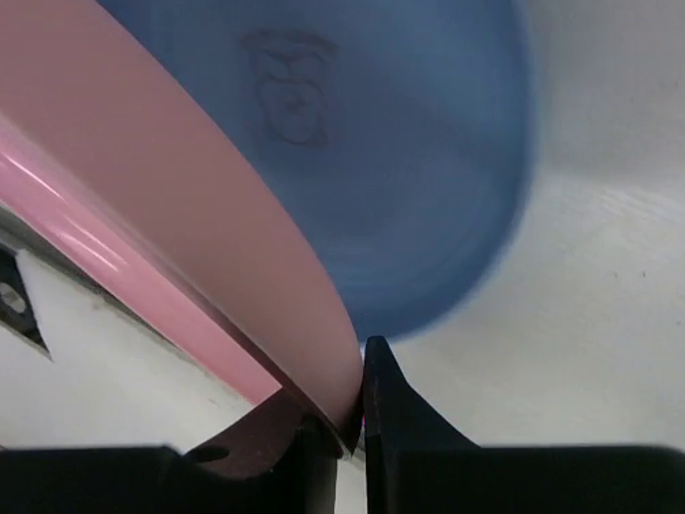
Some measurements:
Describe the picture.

A dark gripper holds a glossy pink curved object above a pale surface, with a round blue dish bearing a faint face-like drawing beneath it.

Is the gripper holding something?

Yes, it is gripping a pink object.

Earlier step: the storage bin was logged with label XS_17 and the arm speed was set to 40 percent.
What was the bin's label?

The bin's label was XS_17.

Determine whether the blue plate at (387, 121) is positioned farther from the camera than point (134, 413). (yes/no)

no

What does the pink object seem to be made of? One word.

Plastic

